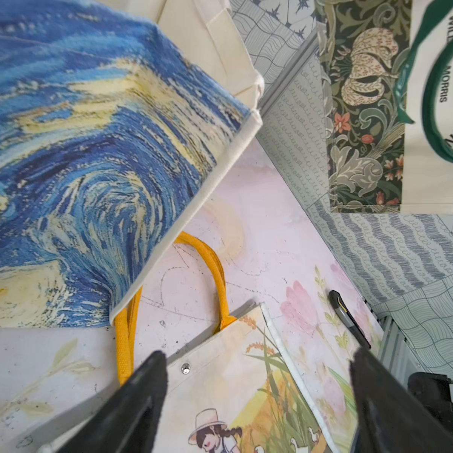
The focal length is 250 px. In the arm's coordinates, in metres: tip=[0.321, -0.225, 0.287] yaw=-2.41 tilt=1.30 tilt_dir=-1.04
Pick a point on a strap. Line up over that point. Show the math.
Strap: at (125, 321)
Spot straight below the gripper: (99, 438)
Offset right in the picture ≈ -0.018 m (as if seen from straight overhead; perspective puts the point's pixel right of the landing spot)
Offset up in the picture ≈ 0.097 m
Picture right, in the arm's axes = (cos(yaw), sin(yaw)) = (cos(-2.41), sin(-2.41)) = (-0.744, -0.668)
Picture up, in the arm's axes = (-sin(yaw), cos(yaw)) = (0.668, -0.744)
Move = offset right × picture right + offset up × picture up = -0.018 × (-0.744, -0.668) + 0.097 × (0.668, -0.744) = (0.078, -0.060) m
New position = tip + move = (0.321, -0.225) + (0.078, -0.060) = (0.399, -0.285) m
Length of the move = √(0.078² + (-0.060)²) = 0.098 m
Already lined up (within 0.02 m)? 0.098 ≥ 0.02, so no
